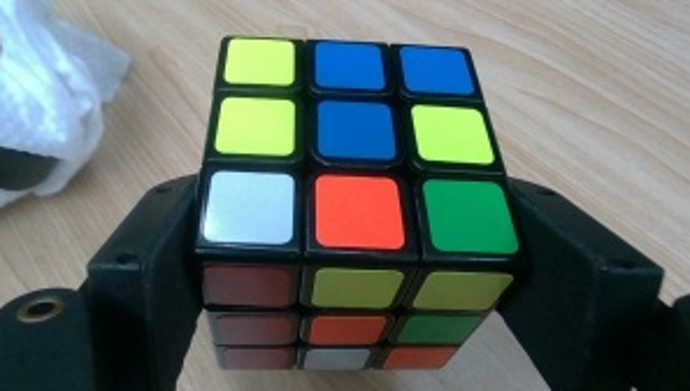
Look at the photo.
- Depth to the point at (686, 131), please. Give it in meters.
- Approximately 0.216 meters
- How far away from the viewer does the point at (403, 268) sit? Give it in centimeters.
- Approximately 7.8 centimeters
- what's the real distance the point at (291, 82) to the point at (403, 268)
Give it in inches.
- Approximately 1.6 inches
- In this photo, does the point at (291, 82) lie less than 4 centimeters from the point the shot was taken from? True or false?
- False
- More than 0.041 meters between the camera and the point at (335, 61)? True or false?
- True
